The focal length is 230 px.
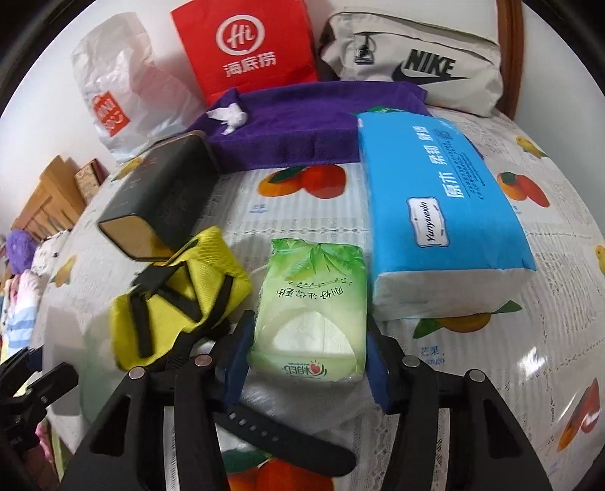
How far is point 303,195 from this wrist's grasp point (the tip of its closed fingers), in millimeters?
116

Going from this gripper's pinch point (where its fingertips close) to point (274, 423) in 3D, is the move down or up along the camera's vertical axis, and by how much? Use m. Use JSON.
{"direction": "down", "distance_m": 0.047}

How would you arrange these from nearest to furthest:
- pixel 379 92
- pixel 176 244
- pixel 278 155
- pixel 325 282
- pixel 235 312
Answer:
pixel 325 282 → pixel 235 312 → pixel 176 244 → pixel 278 155 → pixel 379 92

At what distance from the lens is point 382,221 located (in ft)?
0.329

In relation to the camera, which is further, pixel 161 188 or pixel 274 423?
pixel 161 188

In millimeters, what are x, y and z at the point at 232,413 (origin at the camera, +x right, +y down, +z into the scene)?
(-39, 81, 96)

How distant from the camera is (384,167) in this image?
0.119m

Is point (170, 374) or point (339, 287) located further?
point (339, 287)

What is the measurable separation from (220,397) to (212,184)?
0.703 ft

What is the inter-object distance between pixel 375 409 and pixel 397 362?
4.7 centimetres

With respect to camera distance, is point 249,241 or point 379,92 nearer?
point 249,241

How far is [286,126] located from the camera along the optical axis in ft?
0.921

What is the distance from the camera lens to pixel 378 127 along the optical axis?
0.146 metres

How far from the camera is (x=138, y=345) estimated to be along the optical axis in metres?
0.107

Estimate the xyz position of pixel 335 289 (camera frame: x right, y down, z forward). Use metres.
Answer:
(0.013, 0.015, 0.108)

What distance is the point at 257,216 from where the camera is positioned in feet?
0.638

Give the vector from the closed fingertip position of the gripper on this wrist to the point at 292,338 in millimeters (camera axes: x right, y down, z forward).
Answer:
(-8, -1, -34)

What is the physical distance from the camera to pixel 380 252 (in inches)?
3.65

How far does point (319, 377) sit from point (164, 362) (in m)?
0.084

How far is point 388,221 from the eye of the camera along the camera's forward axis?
3.87 inches

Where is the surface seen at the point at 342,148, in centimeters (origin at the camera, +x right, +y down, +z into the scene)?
(3.3, -10.3, 20.5)

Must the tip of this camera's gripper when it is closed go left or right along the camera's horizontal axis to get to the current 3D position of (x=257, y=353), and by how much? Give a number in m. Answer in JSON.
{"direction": "left", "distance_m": 0.023}

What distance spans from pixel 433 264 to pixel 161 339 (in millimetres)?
145

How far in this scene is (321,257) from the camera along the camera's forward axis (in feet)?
0.391

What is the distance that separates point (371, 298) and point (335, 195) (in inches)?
4.33

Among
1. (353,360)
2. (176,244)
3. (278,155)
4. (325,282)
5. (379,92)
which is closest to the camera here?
(353,360)

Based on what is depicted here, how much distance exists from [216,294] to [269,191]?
125 mm
